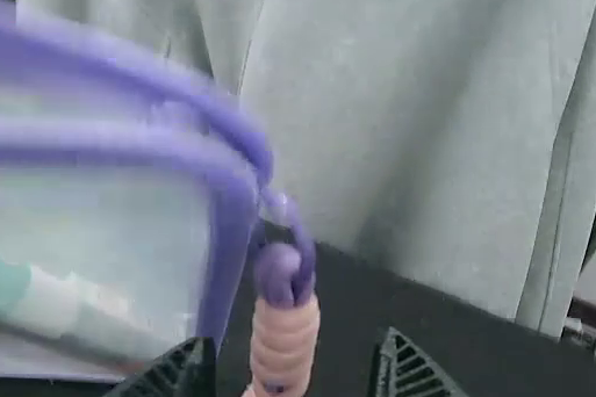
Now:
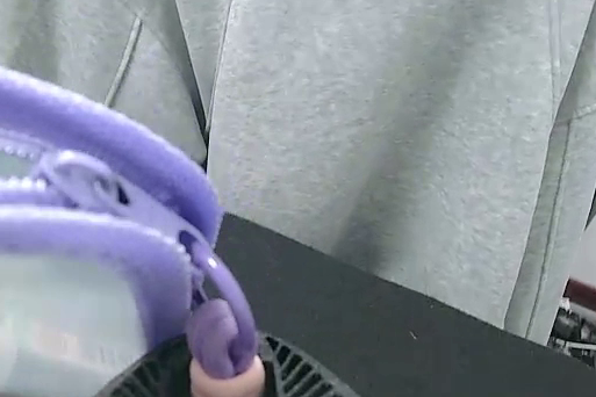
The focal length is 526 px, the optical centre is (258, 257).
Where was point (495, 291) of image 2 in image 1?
[504, 293]
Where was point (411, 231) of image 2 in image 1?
[423, 234]
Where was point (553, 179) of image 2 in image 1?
[557, 186]
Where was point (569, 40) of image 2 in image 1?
[569, 56]
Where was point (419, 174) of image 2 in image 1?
[430, 179]
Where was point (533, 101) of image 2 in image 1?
[537, 111]
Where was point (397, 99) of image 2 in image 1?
[409, 108]
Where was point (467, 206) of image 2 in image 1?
[476, 209]
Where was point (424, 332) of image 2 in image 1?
[438, 313]
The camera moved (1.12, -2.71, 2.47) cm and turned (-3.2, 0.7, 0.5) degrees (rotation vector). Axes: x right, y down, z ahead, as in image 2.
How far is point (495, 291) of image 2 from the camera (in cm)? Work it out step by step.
In image 1: (504, 293)
Lens distortion: small
Corrected for the turn = (504, 293) rotated by (3.2, -0.7, -0.5) degrees = (496, 261)
Parallax in y = 261 - 291 = -30 px
Pixels from centre = 261 - 257 = 4 px
Depth = (focal length * move down - pixels from centre * move ahead) / parallax = (526 * (-2.71) - 4 * 2.47) / (-30) = (-1425.46 - 9.88) / (-30) = -1435.34 / (-30) = 47.8 cm
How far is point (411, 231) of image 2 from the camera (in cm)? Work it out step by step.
In image 1: (423, 234)
Lens distortion: small
Corrected for the turn = (423, 234) rotated by (3.2, -0.7, -0.5) degrees = (416, 203)
Parallax in y = 203 - 231 = -28 px
Pixels from centre = 203 - 257 = -54 px
Depth = (focal length * move down - pixels from centre * move ahead) / parallax = (526 * (-2.71) - (-54) * 2.47) / (-28) = (-1425.46 - (-133.38)) / (-28) = -1292.08 / (-28) = 46.1 cm
